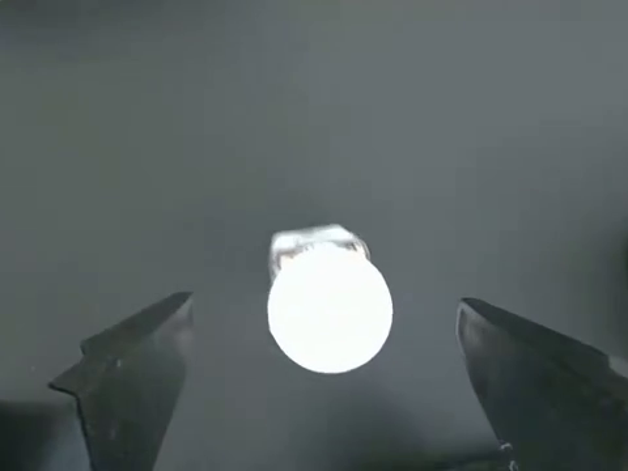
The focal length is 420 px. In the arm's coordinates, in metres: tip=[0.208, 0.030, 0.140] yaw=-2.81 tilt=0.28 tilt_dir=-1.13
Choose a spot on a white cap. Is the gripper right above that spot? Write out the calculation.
White cap: pixel (330, 312)
Spot straight below the gripper: (322, 280)
Offset right in the image ≈ 0.003 m
Offset up in the image ≈ -0.010 m
Image right, in the arm's axes = (cos(yaw), sin(yaw)) = (cos(-2.81), sin(-2.81)) = (-0.946, -0.326)
Image up, in the arm's axes = (-sin(yaw), cos(yaw)) = (0.326, -0.946)
Move = offset right × image right + offset up × image up = 0.003 × (-0.946, -0.326) + (-0.010) × (0.326, -0.946) = (-0.006, 0.008) m
Goal = tip + move = (0.208, 0.030) + (-0.006, 0.008) = (0.202, 0.038) m
Length of the move = √((-0.006)² + 0.008²) = 0.010 m
Lined up (within 0.02 m)? 0.010 < 0.02, so yes
